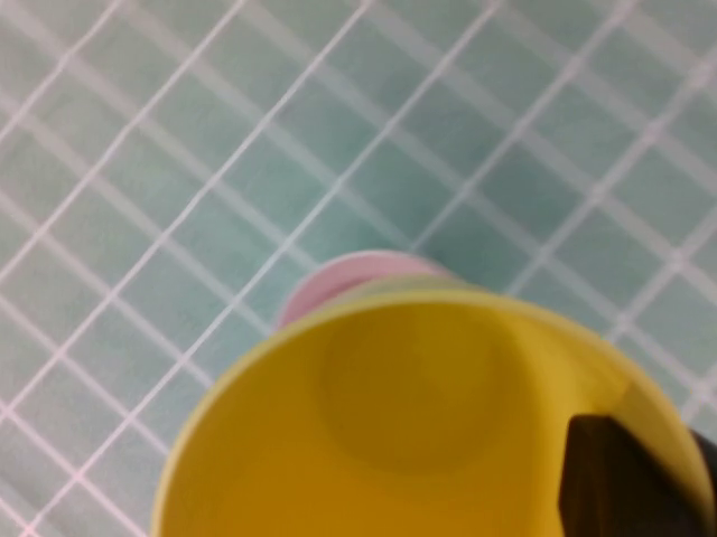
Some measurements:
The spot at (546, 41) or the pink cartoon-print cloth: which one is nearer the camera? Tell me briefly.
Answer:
I'd need a view that shows the pink cartoon-print cloth, and this one doesn't.
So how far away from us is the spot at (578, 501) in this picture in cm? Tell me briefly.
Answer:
It's about 10.4 cm away.
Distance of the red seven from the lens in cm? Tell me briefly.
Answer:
I can't find the red seven in this picture.
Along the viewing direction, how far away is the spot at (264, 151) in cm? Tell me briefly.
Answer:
The spot at (264, 151) sits about 33.6 cm away.
